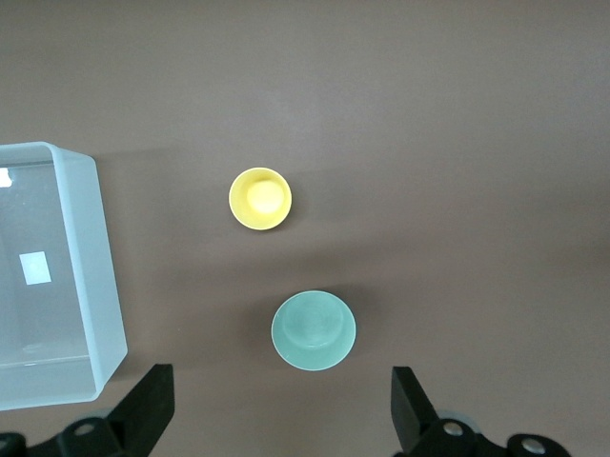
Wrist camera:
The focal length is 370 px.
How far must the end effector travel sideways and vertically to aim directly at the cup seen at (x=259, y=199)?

left by 0.06 m / up by 0.08 m

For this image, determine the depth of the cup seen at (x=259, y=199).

0.53 m

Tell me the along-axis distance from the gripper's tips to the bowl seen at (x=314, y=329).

0.39 m

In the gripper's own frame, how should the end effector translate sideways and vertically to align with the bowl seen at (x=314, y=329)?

right by 0.02 m / down by 0.12 m

